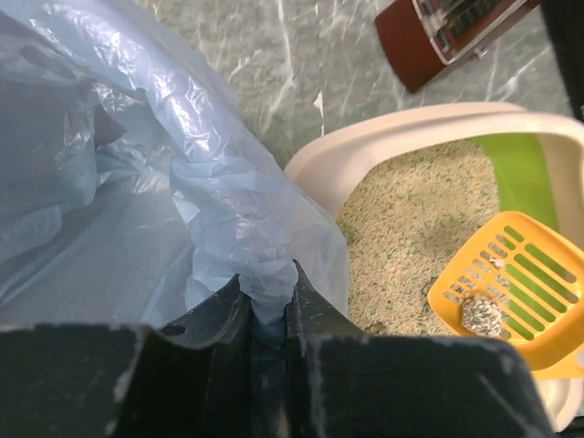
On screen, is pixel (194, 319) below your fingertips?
yep
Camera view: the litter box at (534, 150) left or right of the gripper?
right
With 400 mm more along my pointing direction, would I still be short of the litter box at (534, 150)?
nope
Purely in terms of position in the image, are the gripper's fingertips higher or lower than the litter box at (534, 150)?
lower
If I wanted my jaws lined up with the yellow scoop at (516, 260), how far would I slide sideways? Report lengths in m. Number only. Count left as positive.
-0.178
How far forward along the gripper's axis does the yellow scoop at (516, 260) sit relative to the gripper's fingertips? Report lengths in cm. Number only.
7.1
